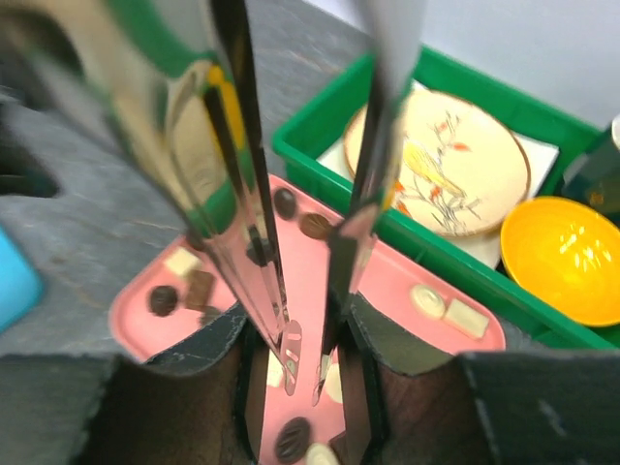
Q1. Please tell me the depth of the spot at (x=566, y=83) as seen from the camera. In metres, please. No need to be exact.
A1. The camera is 0.47 m from the spot at (x=566, y=83).

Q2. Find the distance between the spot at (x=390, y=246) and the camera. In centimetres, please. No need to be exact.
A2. 38 cm from the camera.

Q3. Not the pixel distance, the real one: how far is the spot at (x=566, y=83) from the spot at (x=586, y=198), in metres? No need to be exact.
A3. Somewhere around 0.19 m.

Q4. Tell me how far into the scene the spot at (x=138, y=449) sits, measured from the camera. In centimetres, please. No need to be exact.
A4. That's 4 cm.

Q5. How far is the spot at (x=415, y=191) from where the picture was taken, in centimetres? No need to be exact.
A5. Maybe 40 cm.

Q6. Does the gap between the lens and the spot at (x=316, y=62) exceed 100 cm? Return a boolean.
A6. False

